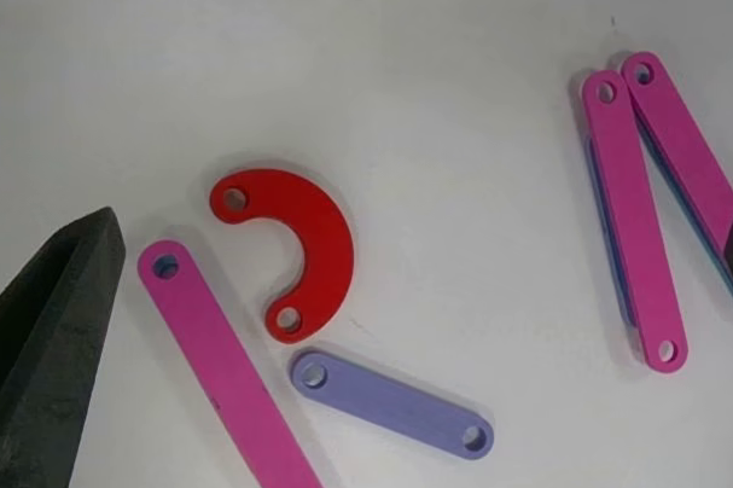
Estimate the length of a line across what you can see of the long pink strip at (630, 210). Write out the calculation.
Actual size ≈ 13.0 cm
Edges: (598, 71), (668, 371)
Size in pixels = √((668 - 598)² + (371 - 71)²) = 308 px
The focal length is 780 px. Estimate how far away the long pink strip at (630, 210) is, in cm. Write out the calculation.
Distance = focal length × actual size / size in pixels = 780 × 13.0 / 308 = 32.9 cm
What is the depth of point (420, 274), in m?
0.317
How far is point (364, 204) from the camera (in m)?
0.312
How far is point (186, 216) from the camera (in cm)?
29.6
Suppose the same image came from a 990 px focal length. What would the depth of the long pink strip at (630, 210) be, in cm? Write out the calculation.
Distance = focal length × actual size / size in pixels = 990 × 13.0 / 308 = 41.8 cm
